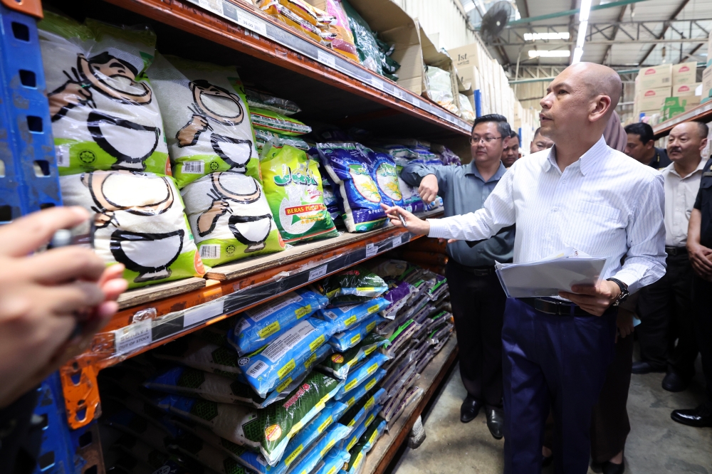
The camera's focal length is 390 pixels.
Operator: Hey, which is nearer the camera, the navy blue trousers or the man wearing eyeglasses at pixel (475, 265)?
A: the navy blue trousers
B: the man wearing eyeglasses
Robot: A
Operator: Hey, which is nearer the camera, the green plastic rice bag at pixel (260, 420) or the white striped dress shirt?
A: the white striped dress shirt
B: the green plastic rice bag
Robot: B
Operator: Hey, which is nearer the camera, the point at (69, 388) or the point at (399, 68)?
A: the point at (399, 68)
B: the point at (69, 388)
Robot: B
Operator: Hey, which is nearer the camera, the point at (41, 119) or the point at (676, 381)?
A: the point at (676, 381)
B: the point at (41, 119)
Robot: B
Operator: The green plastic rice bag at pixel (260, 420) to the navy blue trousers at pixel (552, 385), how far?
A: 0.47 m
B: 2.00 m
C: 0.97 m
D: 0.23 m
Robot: C
